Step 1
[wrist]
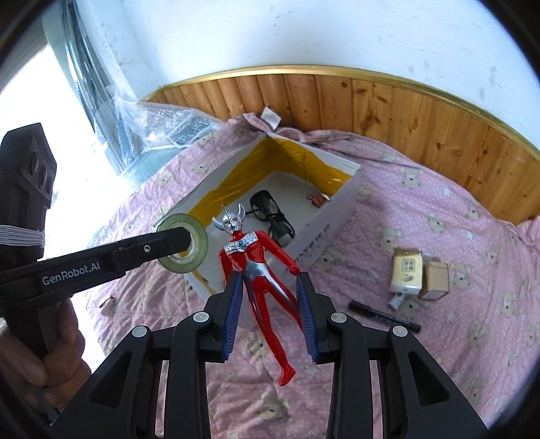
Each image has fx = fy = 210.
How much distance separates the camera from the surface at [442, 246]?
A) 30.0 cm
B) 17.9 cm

A

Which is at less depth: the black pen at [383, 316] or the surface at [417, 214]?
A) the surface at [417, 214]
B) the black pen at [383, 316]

B

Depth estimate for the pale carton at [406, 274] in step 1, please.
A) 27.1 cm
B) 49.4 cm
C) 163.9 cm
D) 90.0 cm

A

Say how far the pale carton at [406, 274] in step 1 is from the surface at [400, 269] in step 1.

1.4 cm

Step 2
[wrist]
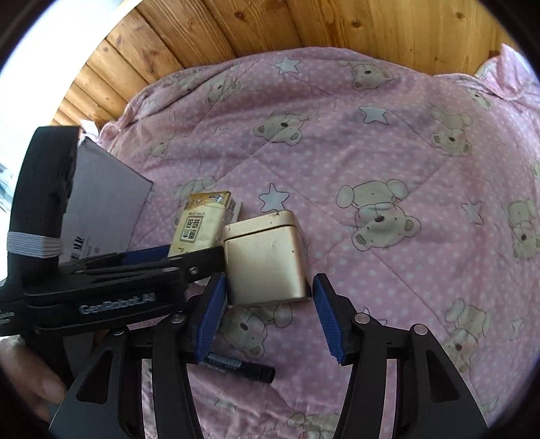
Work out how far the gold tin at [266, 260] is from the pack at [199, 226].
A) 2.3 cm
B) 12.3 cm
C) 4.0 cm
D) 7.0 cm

D

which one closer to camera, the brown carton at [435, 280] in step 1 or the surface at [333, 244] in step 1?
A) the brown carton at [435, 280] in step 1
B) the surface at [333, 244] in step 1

A

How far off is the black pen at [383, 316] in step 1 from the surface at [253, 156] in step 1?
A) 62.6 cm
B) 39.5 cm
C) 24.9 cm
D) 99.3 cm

B

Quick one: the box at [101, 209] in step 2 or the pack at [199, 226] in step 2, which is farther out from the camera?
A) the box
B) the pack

A

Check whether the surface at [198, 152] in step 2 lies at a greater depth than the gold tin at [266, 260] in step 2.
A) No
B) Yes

B

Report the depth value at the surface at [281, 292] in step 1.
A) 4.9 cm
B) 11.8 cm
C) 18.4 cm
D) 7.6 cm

B

